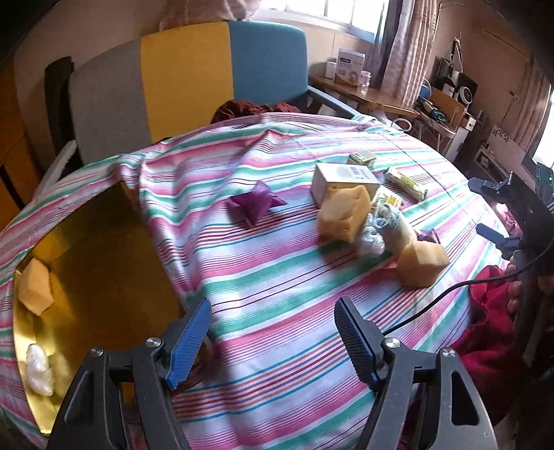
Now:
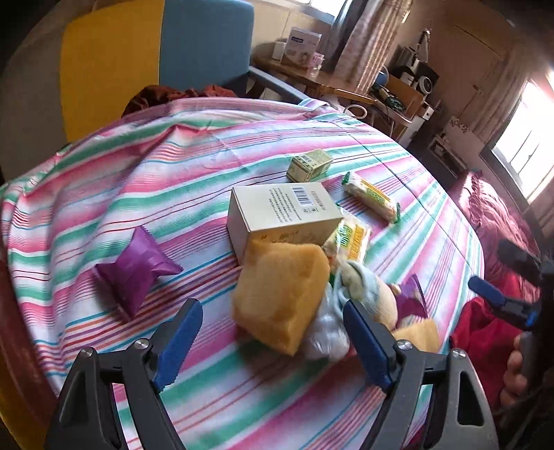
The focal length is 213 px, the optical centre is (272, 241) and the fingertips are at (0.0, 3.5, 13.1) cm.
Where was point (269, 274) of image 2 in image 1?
[338, 199]
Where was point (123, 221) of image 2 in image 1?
[244, 179]
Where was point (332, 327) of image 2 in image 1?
[373, 232]
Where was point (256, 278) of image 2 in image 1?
[331, 202]
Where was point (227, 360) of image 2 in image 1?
[311, 253]
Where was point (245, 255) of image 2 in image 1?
[324, 197]
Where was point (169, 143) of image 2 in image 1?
[265, 141]
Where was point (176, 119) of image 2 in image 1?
[268, 125]
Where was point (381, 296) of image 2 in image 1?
[403, 223]
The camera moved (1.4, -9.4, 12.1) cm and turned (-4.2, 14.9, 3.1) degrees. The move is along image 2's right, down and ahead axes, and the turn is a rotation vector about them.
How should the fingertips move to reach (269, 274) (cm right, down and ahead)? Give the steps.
Same point in image 1: (338, 199)
Lens distortion: small
Corrected for the turn = (338, 199) rotated by (4.2, -14.9, -3.1) degrees = (279, 183)
Shift in y = 183 − 274 = -91 px
Pixels from centre = 183 − 241 = -58 px
Depth = (focal length × move down − pixels from centre × move ahead) / shift = (213 × (-9.4) − (-58) × 12.1) / (-91) = (-2002.2 − (-701.8)) / (-91) = -1300.4 / (-91) = 14.3 cm
Right of the camera = (x − centre x) × depth / focal length = (269 − 272) × 14.3 / 213 = -0.2 cm
Down from the camera = (y − centre y) × depth / focal length = (274 − 241) × 14.3 / 213 = 2.2 cm
Offset = (right, down, depth) − fingertips = (-0.2, 2.2, 14.3) − (0.0, 3.5, 13.1) = (-0.2, -1.3, 1.2) cm
Between the fingers? no
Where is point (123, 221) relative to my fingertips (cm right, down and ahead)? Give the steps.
Same point in image 1: (244, 179)
Lens distortion: significant, but it mostly cancels in the depth
Corrected for the turn = (244, 179) rotated by (4.2, -14.9, -3.1) degrees = (178, 160)
Shift in y = 160 − 221 = -61 px
Pixels from centre = 160 − 241 = -81 px
Depth = (focal length × move down − pixels from centre × move ahead) / shift = (213 × (-9.4) − (-81) × 12.1) / (-61) = (-2002.2 − (-980.1)) / (-61) = -1022.1 / (-61) = 16.8 cm
Right of the camera ≈ -14.4 cm
Down from the camera ≈ -2.0 cm
Offset = (right, down, depth) − fingertips = (-14.4, -2.0, 16.8) − (0.0, 3.5, 13.1) = (-14.4, -5.5, 3.7) cm
Between the fingers? no
